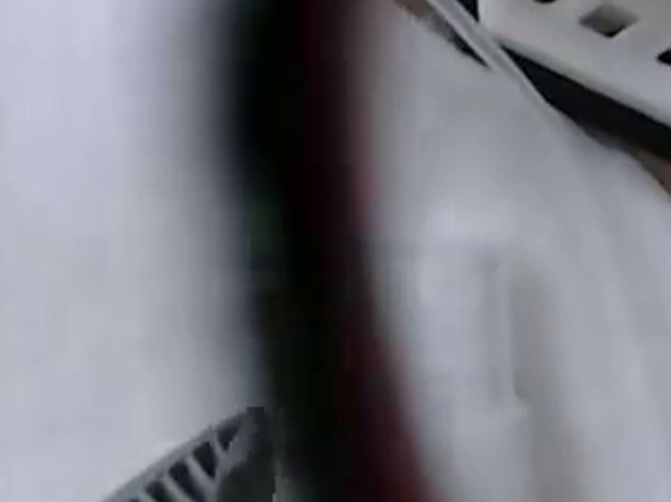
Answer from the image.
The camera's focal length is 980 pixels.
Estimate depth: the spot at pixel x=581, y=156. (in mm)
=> Around 140 mm.
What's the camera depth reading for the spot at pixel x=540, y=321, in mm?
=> The spot at pixel x=540, y=321 sits about 145 mm away.
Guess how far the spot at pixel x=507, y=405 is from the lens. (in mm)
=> It's about 148 mm away.
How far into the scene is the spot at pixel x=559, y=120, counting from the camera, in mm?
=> It's roughly 140 mm from the lens.
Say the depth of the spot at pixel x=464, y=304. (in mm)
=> 147 mm.
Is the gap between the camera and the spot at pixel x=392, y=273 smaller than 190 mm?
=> yes
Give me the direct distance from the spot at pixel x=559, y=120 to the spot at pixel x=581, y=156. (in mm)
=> I get 6 mm.
